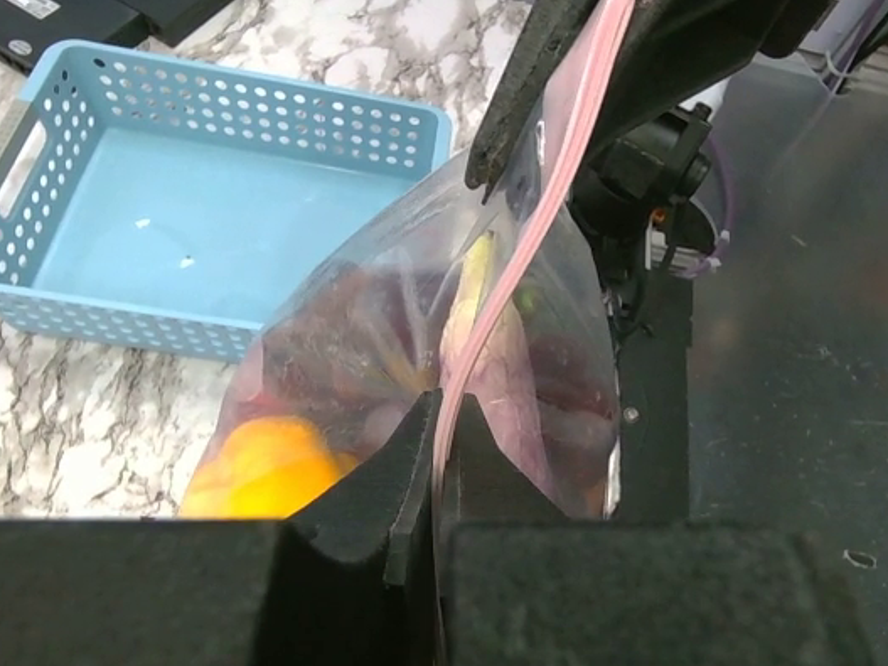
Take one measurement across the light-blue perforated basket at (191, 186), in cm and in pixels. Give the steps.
Actual span: about 21.5 cm
Opposite edges: (164, 350), (215, 67)
Span in pixels = sqrt((215 - 164)^2 + (350 - 67)^2) = 288 px
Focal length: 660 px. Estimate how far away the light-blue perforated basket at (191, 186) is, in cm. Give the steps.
Depth = focal length * actual span / span in pixels = 660 * 21.5 / 288 = 49.3 cm
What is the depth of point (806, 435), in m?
0.529
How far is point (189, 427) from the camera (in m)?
0.450
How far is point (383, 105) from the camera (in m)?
0.505
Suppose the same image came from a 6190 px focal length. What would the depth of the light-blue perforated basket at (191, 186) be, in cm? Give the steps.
Depth = focal length * actual span / span in pixels = 6190 * 21.5 / 288 = 462.1 cm
